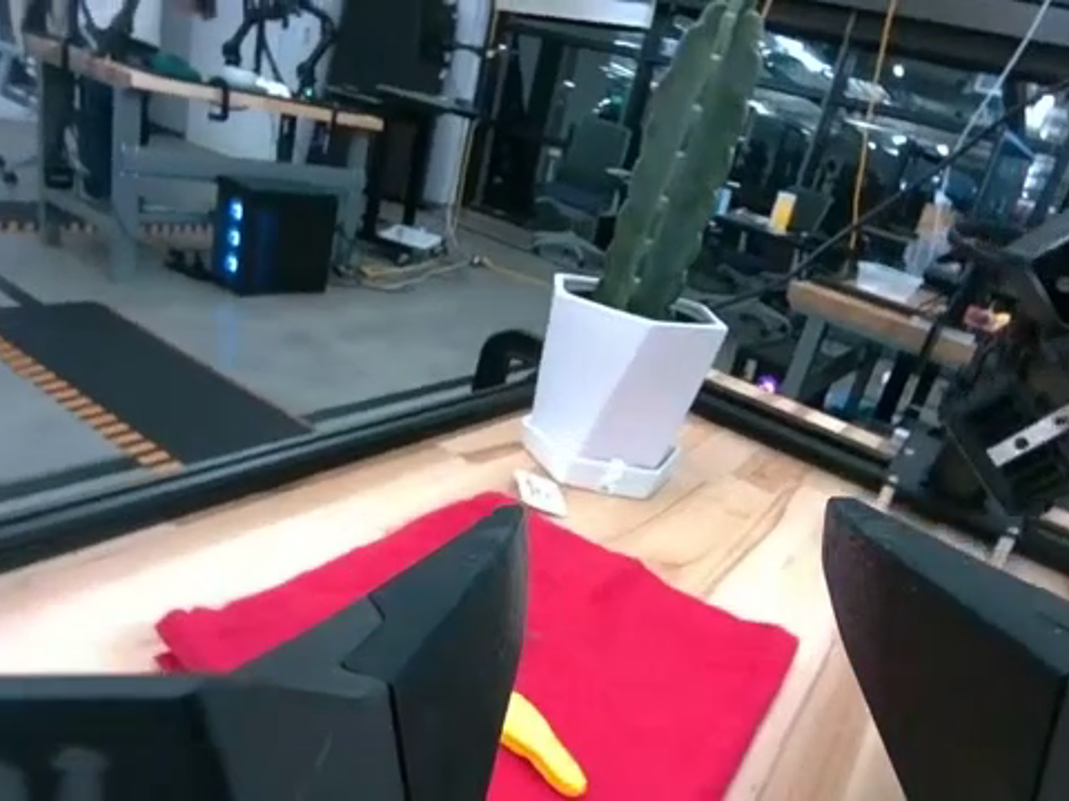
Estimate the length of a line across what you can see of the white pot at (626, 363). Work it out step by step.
Real size: about 11.8 cm
Edge pixels: (539, 371), (689, 407)
Size in pixels = sqrt((689 - 539)^2 + (407 - 371)^2) = 154 px
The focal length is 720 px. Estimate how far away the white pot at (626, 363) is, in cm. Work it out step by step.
Distance = focal length * real size / size in pixels = 720 * 11.8 / 154 = 55.2 cm
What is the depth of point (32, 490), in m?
1.61
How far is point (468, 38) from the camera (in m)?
4.59
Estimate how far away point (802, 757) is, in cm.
35.5
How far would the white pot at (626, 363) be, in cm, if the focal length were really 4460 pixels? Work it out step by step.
Distance = focal length * real size / size in pixels = 4460 * 11.8 / 154 = 341.7 cm
